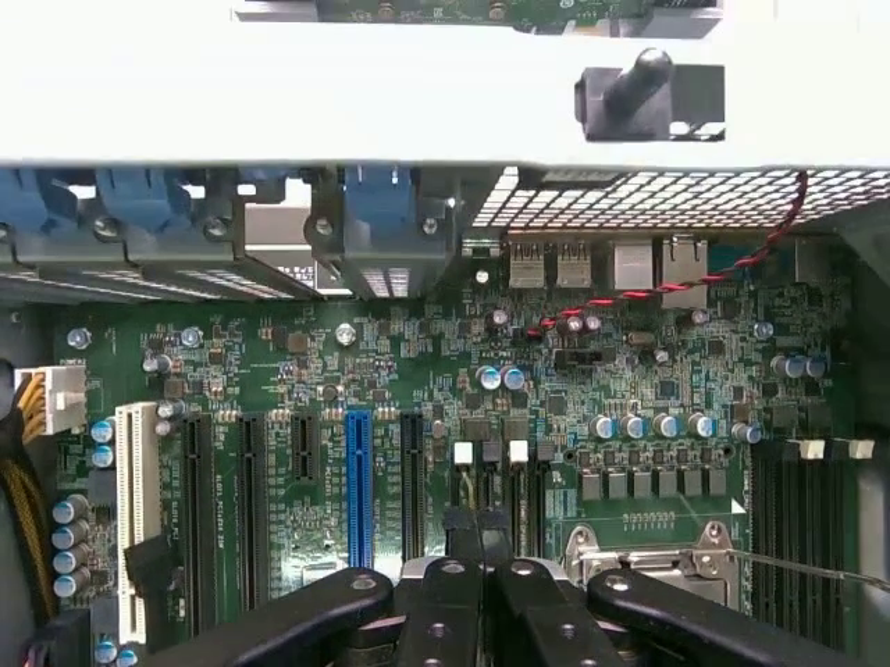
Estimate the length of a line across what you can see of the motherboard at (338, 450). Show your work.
Actual size: about 31.9 cm
Edge pixels: (59, 483), (849, 391)
Size in the image = sqrt((849 - 59)^2 + (483 - 391)^2) = 795 px
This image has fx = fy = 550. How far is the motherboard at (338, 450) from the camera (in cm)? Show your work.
Distance = focal length * actual size / size in the image = 550 * 31.9 / 795 = 22.1 cm
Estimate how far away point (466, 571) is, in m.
0.101
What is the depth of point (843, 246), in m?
0.221
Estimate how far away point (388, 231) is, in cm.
10.5
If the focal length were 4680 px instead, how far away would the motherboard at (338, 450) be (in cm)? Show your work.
Distance = focal length * actual size / size in the image = 4680 * 31.9 / 795 = 187.8 cm
